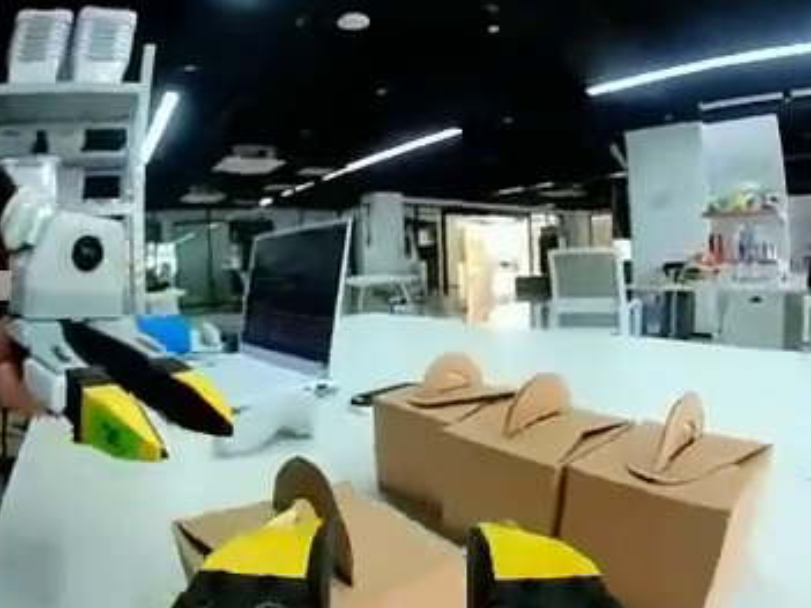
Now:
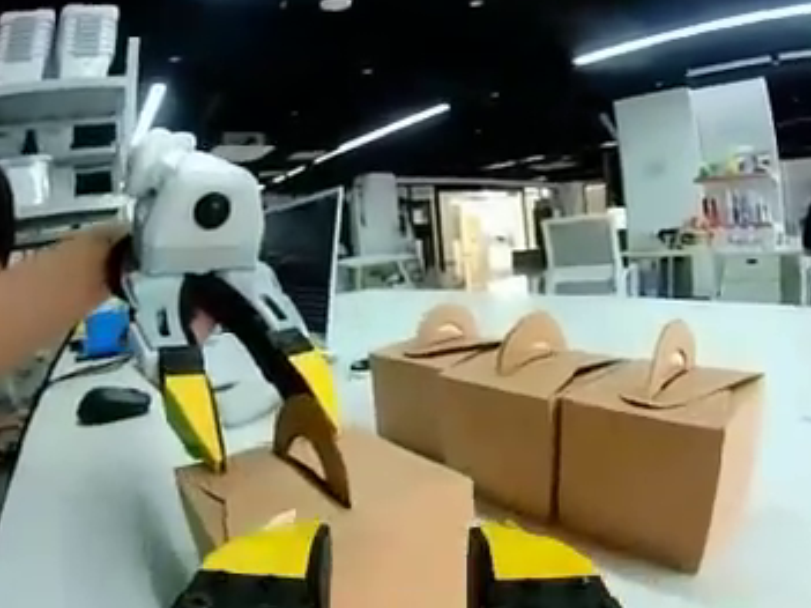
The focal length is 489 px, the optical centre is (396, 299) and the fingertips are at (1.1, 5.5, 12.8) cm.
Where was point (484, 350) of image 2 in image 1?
[489, 402]
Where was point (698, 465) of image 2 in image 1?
[701, 546]
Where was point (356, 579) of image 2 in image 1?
out of view
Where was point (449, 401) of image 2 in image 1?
[452, 459]
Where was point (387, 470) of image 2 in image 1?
[386, 543]
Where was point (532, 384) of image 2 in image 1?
[538, 448]
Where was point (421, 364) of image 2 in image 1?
[426, 415]
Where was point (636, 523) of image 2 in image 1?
[635, 597]
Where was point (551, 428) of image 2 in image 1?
[554, 499]
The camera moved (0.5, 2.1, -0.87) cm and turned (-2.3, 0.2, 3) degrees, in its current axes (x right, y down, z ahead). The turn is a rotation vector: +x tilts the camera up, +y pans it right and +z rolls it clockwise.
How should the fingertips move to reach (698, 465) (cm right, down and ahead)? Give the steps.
Match in image 1: (701, 546)
Lens distortion: too large to triangulate
Depth ≈ 18.3 cm
Right of the camera ≈ 13.8 cm
Down from the camera ≈ 7.6 cm
Offset = (right, down, depth) - fingertips = (13.8, 7.6, 18.3) - (1.1, 5.5, 12.8) = (12.7, 2.1, 5.5) cm
Would the fingertips close on that exact spot? no
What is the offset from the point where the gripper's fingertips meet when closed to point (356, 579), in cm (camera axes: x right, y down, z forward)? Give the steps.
Match in image 1: out of view, so can't triangulate
Depth ≈ 14.5 cm
Right of the camera ≈ -1.3 cm
Down from the camera ≈ 9.4 cm
Offset = (right, down, depth) - fingertips = (-1.3, 9.4, 14.5) - (1.1, 5.5, 12.8) = (-2.4, 3.9, 1.7) cm
Would the fingertips close on that exact spot? no
